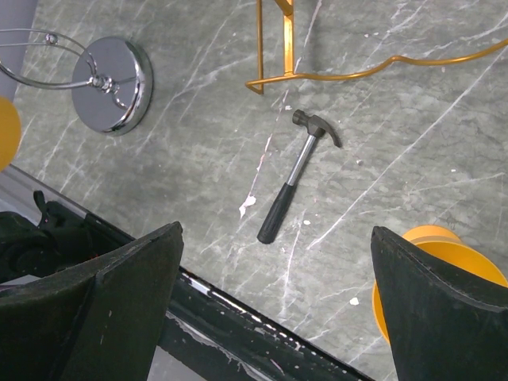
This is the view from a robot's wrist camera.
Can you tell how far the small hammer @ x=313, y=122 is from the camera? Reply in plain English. The camera sees the small hammer @ x=313, y=122 at a depth of 397 millimeters.
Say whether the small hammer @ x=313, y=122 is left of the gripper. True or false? false
